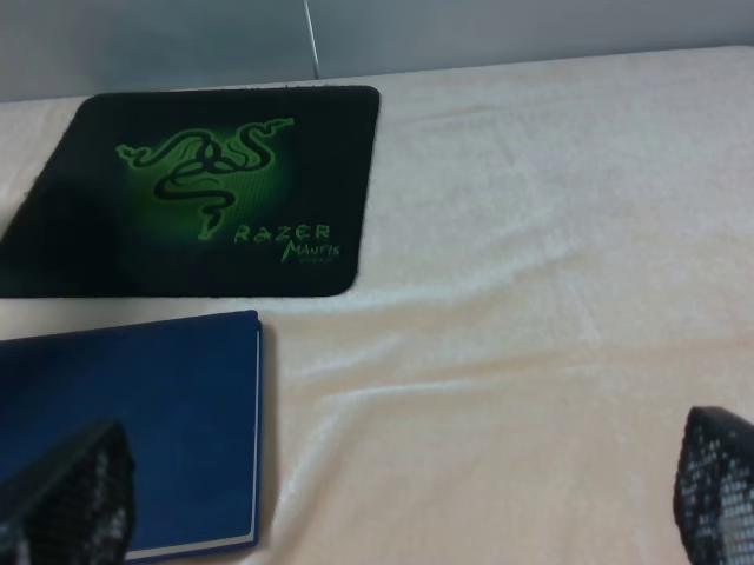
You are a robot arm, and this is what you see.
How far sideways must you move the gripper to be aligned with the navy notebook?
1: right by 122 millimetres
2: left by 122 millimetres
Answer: 2
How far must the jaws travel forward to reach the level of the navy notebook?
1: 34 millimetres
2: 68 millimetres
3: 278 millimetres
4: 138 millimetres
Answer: 3
